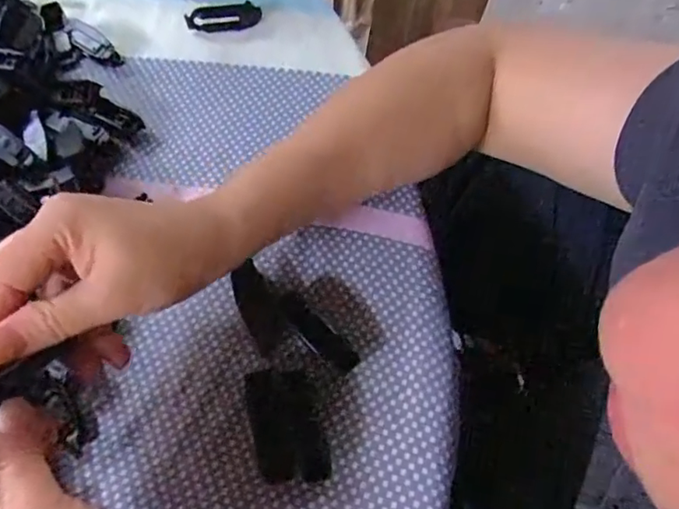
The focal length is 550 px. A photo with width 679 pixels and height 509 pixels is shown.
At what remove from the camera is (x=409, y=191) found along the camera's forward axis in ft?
1.124

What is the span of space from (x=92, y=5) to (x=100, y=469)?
0.349 metres

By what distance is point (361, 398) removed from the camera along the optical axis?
29.4 cm

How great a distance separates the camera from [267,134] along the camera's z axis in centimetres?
37.6

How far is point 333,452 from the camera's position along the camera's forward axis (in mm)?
282

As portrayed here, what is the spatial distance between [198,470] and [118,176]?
0.197m

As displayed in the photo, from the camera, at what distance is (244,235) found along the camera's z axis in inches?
10.45

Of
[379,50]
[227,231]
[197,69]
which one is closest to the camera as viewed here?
[227,231]

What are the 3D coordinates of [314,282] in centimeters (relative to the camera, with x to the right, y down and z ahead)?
(-1.5, 1.6, 32.3)

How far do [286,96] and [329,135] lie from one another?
97 millimetres

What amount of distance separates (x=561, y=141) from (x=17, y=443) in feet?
0.964

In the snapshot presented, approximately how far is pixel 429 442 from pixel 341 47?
0.938ft

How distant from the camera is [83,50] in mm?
408

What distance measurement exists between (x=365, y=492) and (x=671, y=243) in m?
0.206

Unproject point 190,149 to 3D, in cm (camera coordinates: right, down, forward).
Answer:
(-10.0, -7.0, 37.3)

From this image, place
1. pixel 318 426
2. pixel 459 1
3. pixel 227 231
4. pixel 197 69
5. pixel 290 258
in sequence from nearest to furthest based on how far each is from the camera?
pixel 227 231 < pixel 318 426 < pixel 290 258 < pixel 197 69 < pixel 459 1

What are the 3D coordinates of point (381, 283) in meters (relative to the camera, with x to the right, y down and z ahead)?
(0.024, 0.017, 0.322)

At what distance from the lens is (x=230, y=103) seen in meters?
0.389

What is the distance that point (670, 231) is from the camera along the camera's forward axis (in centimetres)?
29.2

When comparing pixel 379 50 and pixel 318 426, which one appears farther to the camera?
pixel 379 50

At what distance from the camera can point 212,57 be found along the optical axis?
1.339ft

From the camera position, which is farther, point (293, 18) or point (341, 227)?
point (293, 18)

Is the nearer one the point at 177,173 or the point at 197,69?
the point at 177,173
